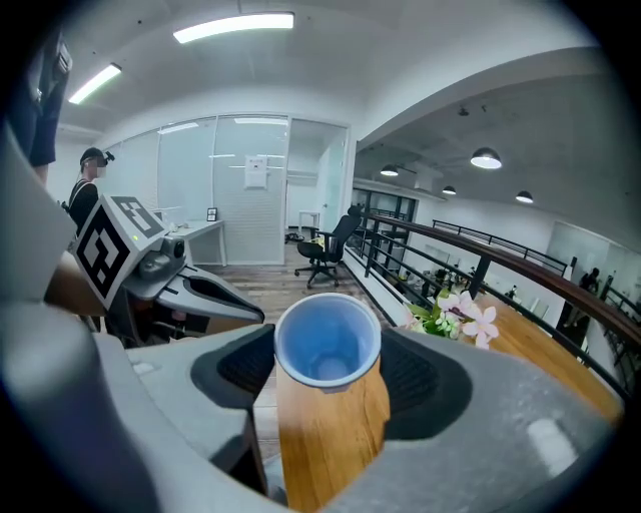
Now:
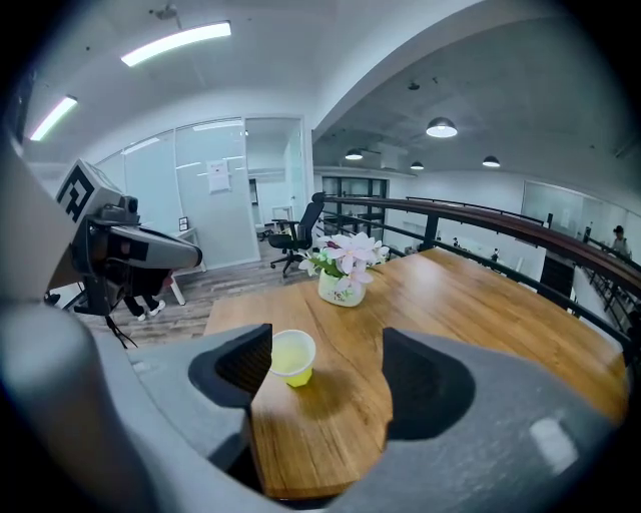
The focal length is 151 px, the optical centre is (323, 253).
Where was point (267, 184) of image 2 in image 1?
[298, 187]
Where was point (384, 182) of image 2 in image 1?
[412, 202]
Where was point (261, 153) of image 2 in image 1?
[297, 155]
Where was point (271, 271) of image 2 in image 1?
[295, 278]
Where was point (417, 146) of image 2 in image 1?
[451, 170]
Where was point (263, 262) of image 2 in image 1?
[286, 267]
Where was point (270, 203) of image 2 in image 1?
[298, 207]
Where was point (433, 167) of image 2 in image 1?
[465, 194]
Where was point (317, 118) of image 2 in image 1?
[365, 131]
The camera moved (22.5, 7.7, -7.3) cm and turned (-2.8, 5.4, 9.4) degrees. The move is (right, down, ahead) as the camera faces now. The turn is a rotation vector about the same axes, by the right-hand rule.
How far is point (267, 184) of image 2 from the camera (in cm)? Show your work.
In image 1: (298, 187)
Lens distortion: small
With the camera's turn undone = (298, 187) rotated by (2.8, -5.4, -9.4) degrees = (271, 183)
Parallax in x = 271 - 267 = 4 px, too small to triangulate
Estimated depth ~ 481.0 cm
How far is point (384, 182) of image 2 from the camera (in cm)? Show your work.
In image 1: (412, 202)
Lens distortion: too large to triangulate
Estimated depth ~ 681.1 cm
